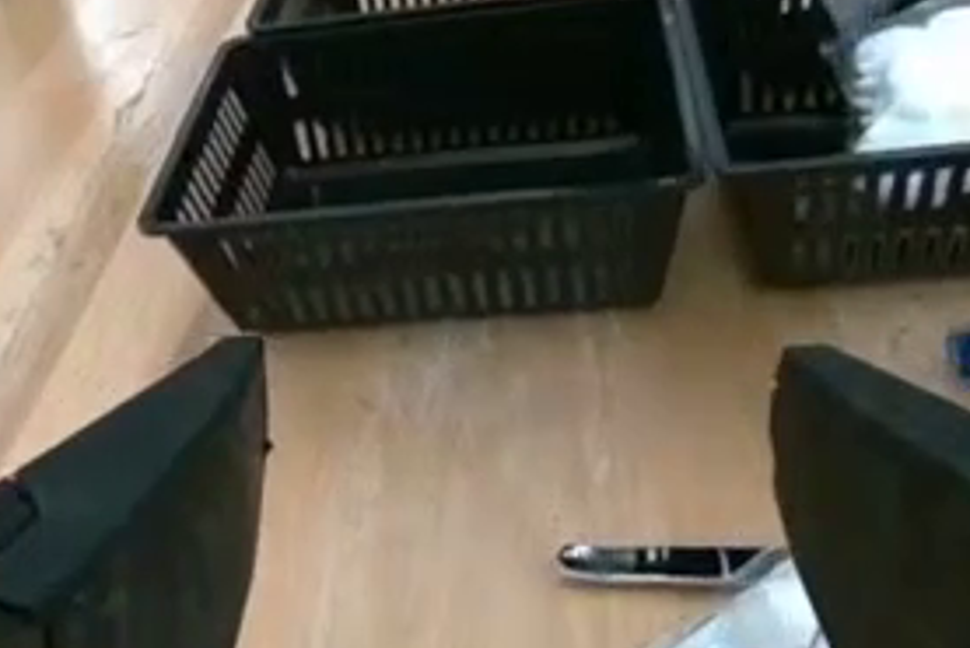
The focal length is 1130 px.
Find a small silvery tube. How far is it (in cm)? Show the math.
Position in the image: (667, 569)
Edge pixels: (558, 565), (768, 569)
Apparent span = sqrt((768 - 558)**2 + (569 - 565)**2) = 210 px
Real span ~ 4.7 cm
Depth = focal length * real span / apparent span = 1130 * 4.7 / 210 = 25.3 cm
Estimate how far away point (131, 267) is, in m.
0.392
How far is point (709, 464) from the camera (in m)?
0.279
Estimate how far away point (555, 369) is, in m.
0.316
